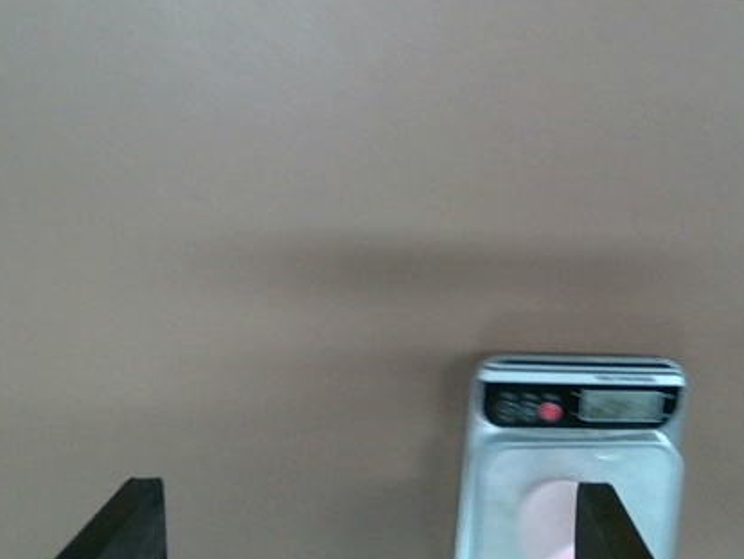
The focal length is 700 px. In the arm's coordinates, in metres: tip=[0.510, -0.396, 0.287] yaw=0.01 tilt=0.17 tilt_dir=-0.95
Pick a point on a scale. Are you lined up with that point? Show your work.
Scale: pixel (558, 423)
Where the gripper would land: (354, 229)
Gap right in the image: about 0.130 m
Gap up in the image: about -0.133 m
Image right, in the arm's axes = (cos(yaw), sin(yaw)) = (cos(0.01), sin(0.01)) = (1.000, 0.010)
Image up, in the arm's axes = (-sin(yaw), cos(yaw)) = (-0.010, 1.000)
Move = gap right * image right + gap up * image up = 0.130 * (1.000, 0.010) + (-0.133) * (-0.010, 1.000) = (0.131, -0.132) m
Target = tip + move = (0.510, -0.396) + (0.131, -0.132) = (0.641, -0.528) m
Distance to move = sqrt(0.131^2 + (-0.132)^2) = 0.186 m
Lined up (within 0.02 m)? 0.186 >= 0.02, so no
